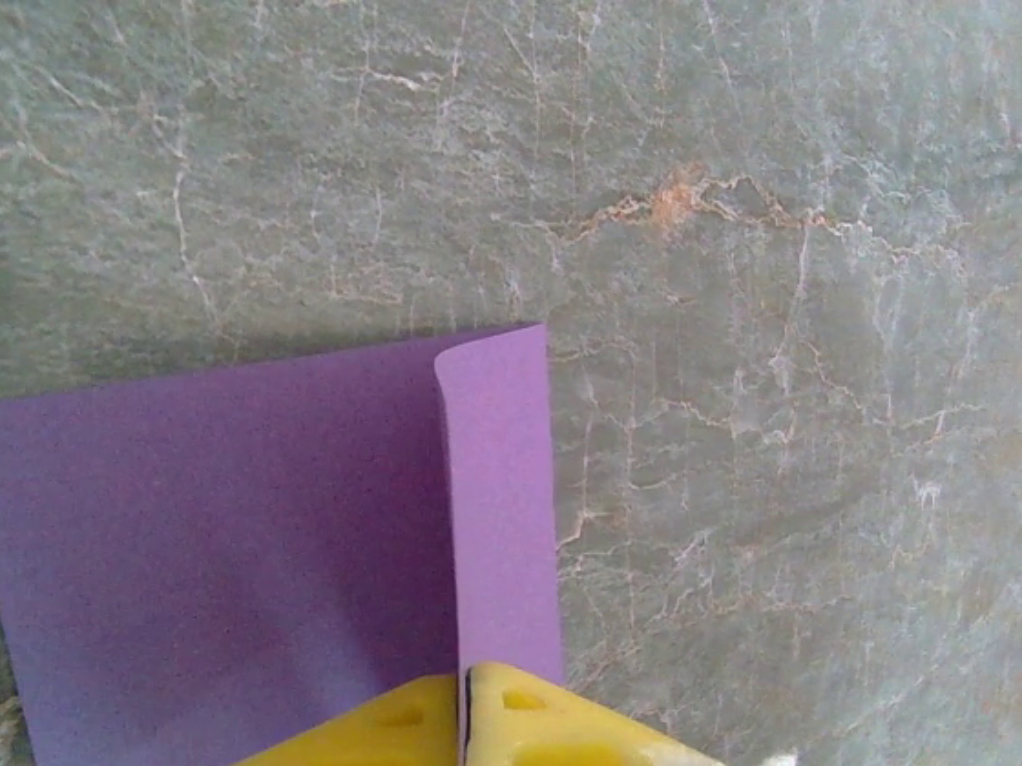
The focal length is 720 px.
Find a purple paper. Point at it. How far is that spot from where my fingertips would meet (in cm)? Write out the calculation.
Where the fingertips would meet: at (478, 705), depth ≈ 9.4 cm
Purple paper: at (219, 548), depth ≈ 10.2 cm
Ahead = object depth - fingertip depth = 10.2 - 9.4 = 0.8 cm
Right of the fingertips ≈ -3.7 cm
Down from the fingertips ≈ -1.9 cm
Total distance = √(ahead² + right² + down²) = √(0.8² + (-3.7)² + (-1.9)²) = 4.2 cm
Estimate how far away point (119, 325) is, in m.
0.09
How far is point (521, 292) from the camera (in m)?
0.13
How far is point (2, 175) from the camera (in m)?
0.08
